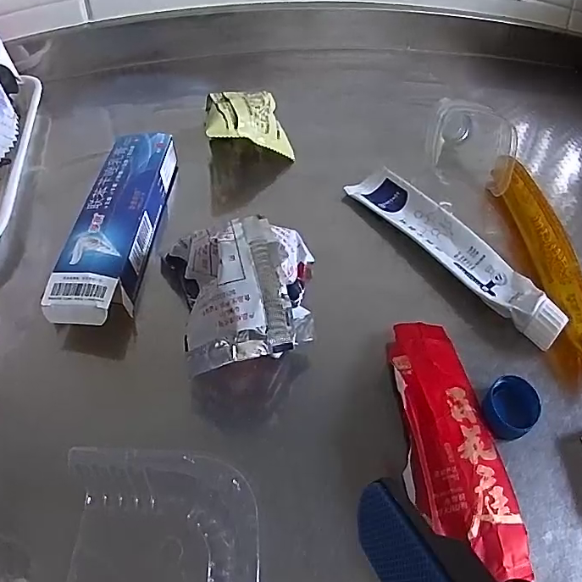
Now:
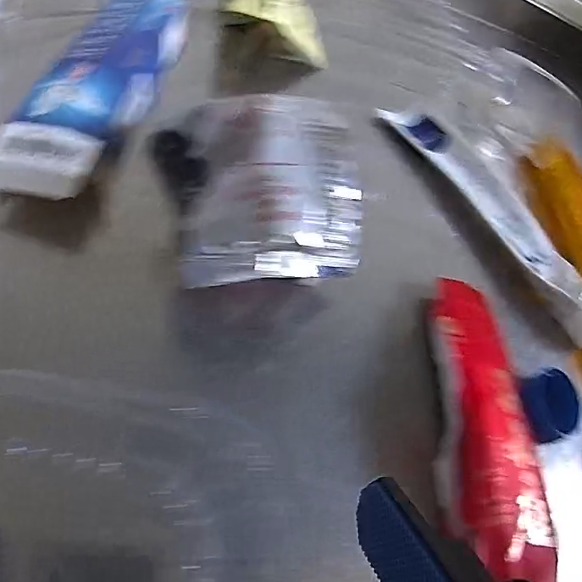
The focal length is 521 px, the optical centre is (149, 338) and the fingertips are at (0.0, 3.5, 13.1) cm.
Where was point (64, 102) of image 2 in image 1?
[90, 249]
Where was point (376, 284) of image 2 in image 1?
[347, 341]
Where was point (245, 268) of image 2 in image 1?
[226, 355]
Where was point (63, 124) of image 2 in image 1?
[91, 270]
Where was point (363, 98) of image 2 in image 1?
[333, 177]
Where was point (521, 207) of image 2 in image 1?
[476, 239]
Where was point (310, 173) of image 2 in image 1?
[253, 284]
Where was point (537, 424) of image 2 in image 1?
[494, 425]
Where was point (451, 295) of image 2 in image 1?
[404, 337]
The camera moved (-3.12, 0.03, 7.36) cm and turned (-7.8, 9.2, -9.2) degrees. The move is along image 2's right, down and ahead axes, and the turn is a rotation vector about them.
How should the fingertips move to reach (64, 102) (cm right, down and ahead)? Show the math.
Same point in image 1: (90, 249)
Lens distortion: too large to triangulate
Estimated depth ≈ 19.2 cm
Right of the camera ≈ -3.4 cm
Down from the camera ≈ -9.5 cm
Offset = (right, down, depth) - fingertips = (-3.4, -9.5, 19.2) - (0.0, 3.5, 13.1) = (-3.4, -13.0, 6.1) cm
If I closed now, would that point be between the fingertips? no
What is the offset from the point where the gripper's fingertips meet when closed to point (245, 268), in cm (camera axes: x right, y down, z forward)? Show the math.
Same point in image 1: (226, 355)
Lens distortion: small
Without the rotation = (226, 355) rotated by (7.8, -9.2, 9.2) degrees = (144, 290)
Shift in x = 144 - 245 = -101 px
Pixels from centre = 144 - 149 = -5 px
Depth = (focal length * move right - pixels from centre * move ahead) / shift = (521 * (-3.12) - (-5) * 7.36) / (-101) = (-1625.52 - (-36.8)) / (-101) = -1588.72 / (-101) = 15.7 cm
Right of the camera = (x - centre x) * depth / focal length = (245 - 149) * 15.7 / 521 = 2.9 cm
Down from the camera = (y - centre y) * depth / focal length = (268 - 338) * 15.7 / 521 = -2.1 cm
Offset = (right, down, depth) - fingertips = (2.9, -2.1, 15.7) - (0.0, 3.5, 13.1) = (2.9, -5.6, 2.6) cm
If I closed now, would that point be between the fingertips? no
